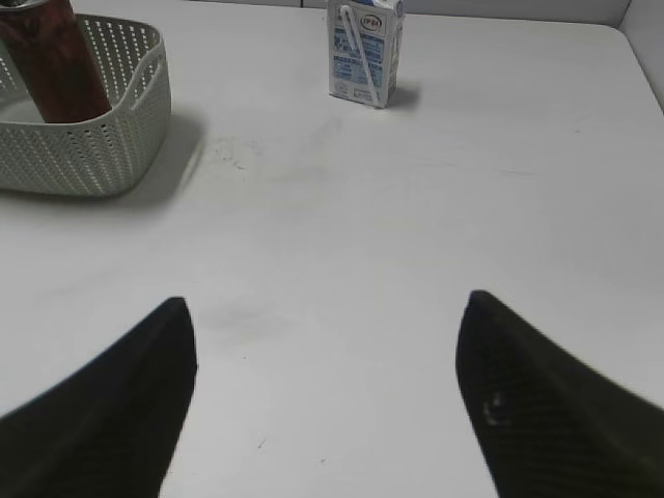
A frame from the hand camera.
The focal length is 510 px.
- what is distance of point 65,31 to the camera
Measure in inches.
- 14 in
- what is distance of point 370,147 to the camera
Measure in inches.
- 19 in
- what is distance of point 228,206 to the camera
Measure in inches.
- 17 in
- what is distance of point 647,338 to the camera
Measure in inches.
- 14 in
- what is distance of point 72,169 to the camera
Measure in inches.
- 15 in
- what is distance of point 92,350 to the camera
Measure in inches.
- 14 in
